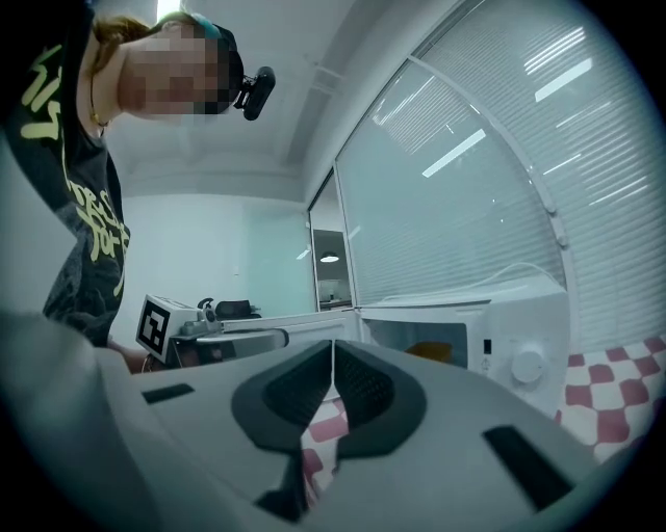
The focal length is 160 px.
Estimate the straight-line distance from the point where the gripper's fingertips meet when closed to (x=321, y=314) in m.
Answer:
0.307

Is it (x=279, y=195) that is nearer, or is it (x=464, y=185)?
(x=464, y=185)

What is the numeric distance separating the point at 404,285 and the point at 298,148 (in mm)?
2666

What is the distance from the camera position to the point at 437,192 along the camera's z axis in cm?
56.5

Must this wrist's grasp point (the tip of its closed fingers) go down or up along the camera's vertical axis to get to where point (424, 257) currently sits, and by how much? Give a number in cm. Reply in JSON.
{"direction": "up", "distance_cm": 8.6}

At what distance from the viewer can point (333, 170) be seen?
4.908ft

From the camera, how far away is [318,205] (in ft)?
6.901

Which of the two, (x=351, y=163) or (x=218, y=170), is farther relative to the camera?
(x=218, y=170)

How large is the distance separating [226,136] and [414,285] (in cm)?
310.9

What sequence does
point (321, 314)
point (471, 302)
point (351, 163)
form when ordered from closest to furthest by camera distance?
1. point (471, 302)
2. point (321, 314)
3. point (351, 163)

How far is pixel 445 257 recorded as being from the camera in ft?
1.815

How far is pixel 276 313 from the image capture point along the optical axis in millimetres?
1749

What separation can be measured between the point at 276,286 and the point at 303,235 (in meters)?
0.793

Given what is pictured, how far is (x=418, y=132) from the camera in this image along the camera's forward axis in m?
0.592

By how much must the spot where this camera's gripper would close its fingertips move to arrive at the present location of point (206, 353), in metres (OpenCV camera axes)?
(-0.128, 0.043, 0.021)

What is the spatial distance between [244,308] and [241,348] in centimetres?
151.0

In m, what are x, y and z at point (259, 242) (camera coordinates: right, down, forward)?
(-0.932, -0.279, 1.882)

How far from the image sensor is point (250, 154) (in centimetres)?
218.7

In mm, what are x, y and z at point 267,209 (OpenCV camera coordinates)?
(-914, -776, 2051)

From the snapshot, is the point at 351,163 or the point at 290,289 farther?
the point at 290,289

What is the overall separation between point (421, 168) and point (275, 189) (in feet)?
7.066

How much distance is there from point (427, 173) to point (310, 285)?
1.725 meters

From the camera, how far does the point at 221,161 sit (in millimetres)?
1950

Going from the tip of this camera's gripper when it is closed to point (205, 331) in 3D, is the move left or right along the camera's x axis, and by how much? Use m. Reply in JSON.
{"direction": "left", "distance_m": 0.167}

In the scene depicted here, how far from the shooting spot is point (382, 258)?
34.96 inches

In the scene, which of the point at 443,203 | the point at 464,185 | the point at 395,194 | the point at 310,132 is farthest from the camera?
the point at 310,132

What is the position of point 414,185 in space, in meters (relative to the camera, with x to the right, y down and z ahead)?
(0.394, -0.383, 0.665)
